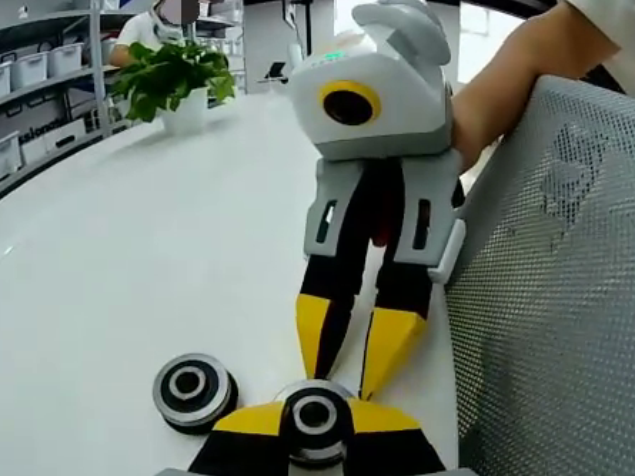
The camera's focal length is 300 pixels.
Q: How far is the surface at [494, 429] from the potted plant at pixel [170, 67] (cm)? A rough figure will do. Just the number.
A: 90
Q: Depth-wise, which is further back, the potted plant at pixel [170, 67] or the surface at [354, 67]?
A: potted plant at pixel [170, 67]
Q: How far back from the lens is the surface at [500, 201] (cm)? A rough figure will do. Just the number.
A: 21
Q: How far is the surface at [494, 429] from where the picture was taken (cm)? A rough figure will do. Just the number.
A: 12
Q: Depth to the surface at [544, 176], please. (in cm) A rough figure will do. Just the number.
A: 17
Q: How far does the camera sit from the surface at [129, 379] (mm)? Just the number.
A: 145
